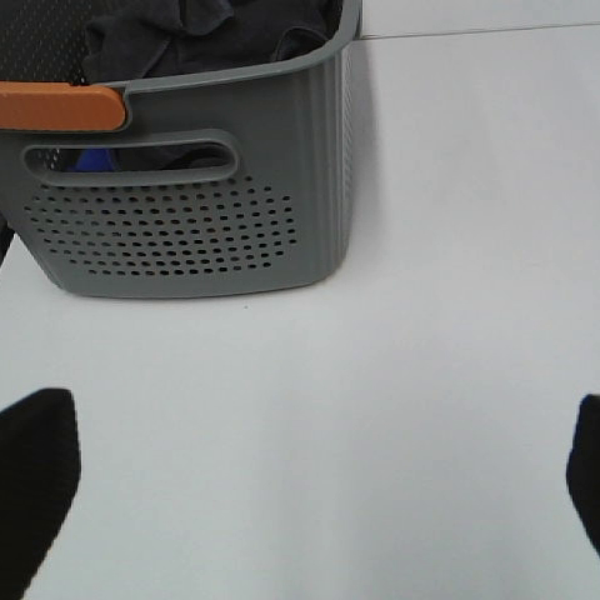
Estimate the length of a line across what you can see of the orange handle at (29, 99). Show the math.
True size ≈ 2.4 cm
Edge pixels: (28, 130), (30, 82)
Size in pixels = sqrt((30 - 28)^2 + (130 - 82)^2) = 48 px
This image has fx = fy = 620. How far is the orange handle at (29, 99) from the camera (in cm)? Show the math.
Distance from the camera = focal length * true size / size in pixels = 620 * 2.4 / 48 = 31.0 cm
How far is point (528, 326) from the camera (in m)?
0.43
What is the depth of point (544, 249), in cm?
47.2
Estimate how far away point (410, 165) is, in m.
0.54
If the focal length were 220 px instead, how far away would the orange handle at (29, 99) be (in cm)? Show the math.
Distance from the camera = focal length * true size / size in pixels = 220 * 2.4 / 48 = 11.0 cm
